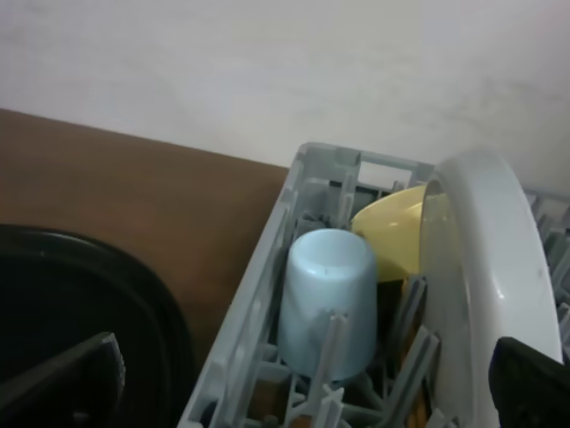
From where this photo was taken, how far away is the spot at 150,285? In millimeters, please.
About 336 mm from the camera.
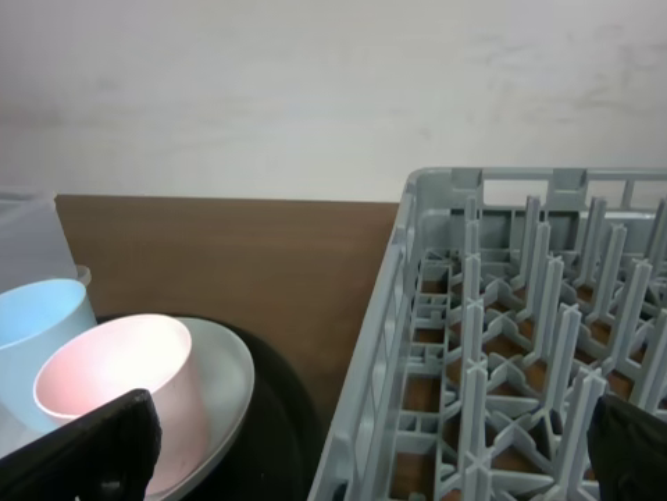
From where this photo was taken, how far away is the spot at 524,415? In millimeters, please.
About 276 mm from the camera.
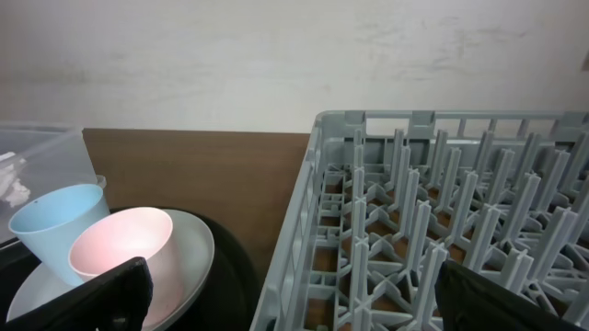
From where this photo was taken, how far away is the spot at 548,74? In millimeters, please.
About 503 mm from the camera.
